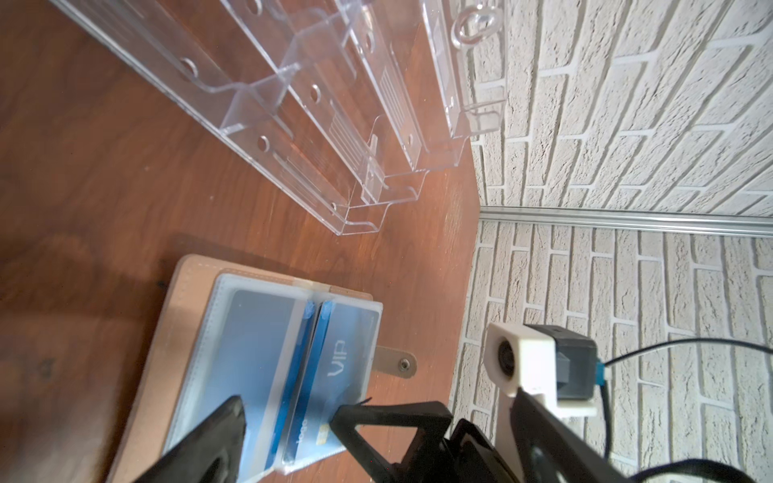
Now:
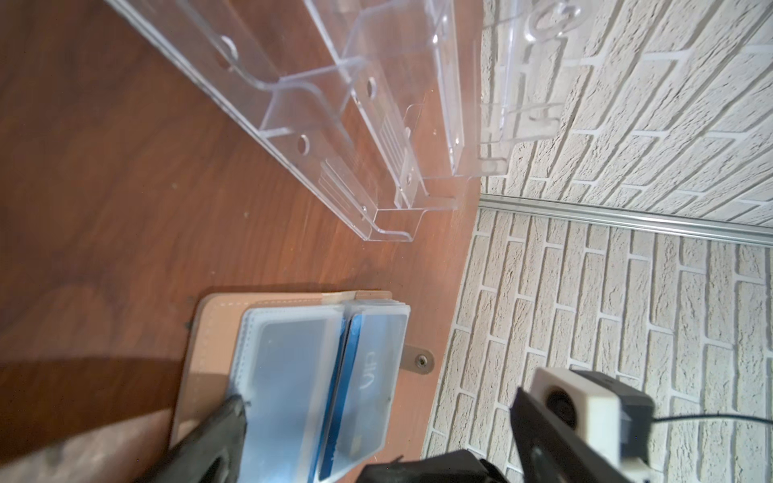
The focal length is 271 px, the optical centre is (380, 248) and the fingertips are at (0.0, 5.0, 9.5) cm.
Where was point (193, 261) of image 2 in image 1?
[164, 231]
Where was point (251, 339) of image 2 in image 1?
[221, 300]
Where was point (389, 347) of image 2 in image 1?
[360, 340]
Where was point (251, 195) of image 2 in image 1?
[215, 182]
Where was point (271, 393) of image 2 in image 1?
[239, 355]
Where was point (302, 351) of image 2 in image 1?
[270, 324]
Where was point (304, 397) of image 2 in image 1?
[269, 369]
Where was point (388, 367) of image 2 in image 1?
[359, 360]
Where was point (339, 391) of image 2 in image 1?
[307, 372]
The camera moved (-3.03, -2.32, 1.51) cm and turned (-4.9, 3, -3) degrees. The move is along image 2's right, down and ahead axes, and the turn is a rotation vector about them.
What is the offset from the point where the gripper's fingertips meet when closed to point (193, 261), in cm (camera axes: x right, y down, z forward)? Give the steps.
Match in image 1: (164, 231)
Lens distortion: small
With the camera's turn undone = (164, 231) rotated by (4.9, -3, 3) degrees = (139, 194)
Shift in y = 194 - 261 = -67 px
Pixels from centre = 194 - 248 = -54 px
Depth = (focal length * move down - pixels from centre * move ahead) / shift = (271 * (-2.32) - (-54) * 1.51) / (-67) = (-628.72 - (-81.54)) / (-67) = -547.18 / (-67) = 8.2 cm
Right of the camera = (x - centre x) * depth / focal length = (193 - 380) * 8.2 / 271 = -5.7 cm
Down from the camera = (y - centre y) * depth / focal length = (261 - 248) * 8.2 / 271 = 0.4 cm
Offset = (right, down, depth) - fingertips = (-5.7, 0.4, 8.2) - (0.0, 5.0, 9.5) = (-5.7, -4.6, -1.3) cm
Between the fingers? no
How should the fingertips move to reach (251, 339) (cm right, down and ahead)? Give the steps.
Match in image 1: (221, 300)
Lens distortion: small
With the camera's turn undone = (221, 300) rotated by (4.9, -3, 3) degrees = (201, 269)
Shift in y = 269 - 339 = -70 px
Pixels from centre = 269 - 248 = 21 px
Depth = (focal length * move down - pixels from centre * move ahead) / shift = (271 * (-2.32) - 21 * 1.51) / (-70) = (-628.72 - 31.71) / (-70) = -660.43 / (-70) = 9.4 cm
Right of the camera: about -4.5 cm
Down from the camera: about 3.0 cm
Offset = (right, down, depth) - fingertips = (-4.5, 3.0, 9.4) - (0.0, 5.0, 9.5) = (-4.5, -2.0, -0.1) cm
Between the fingers? no
